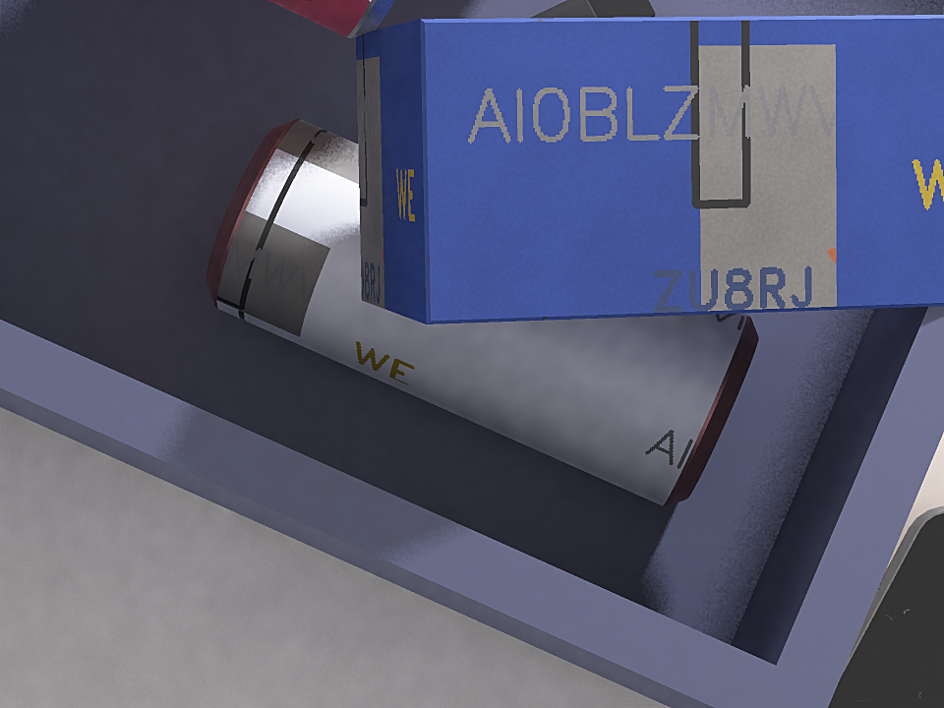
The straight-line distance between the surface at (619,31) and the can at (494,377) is 11.9 centimetres.
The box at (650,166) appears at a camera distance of 51.5 centimetres.
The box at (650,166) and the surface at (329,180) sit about 11.6 centimetres from each other.
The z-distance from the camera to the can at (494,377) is 60.2 centimetres.
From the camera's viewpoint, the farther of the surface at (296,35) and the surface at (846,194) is the surface at (296,35).
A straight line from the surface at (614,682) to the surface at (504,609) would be 12.7 centimetres long.
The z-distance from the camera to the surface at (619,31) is 51.1 centimetres.
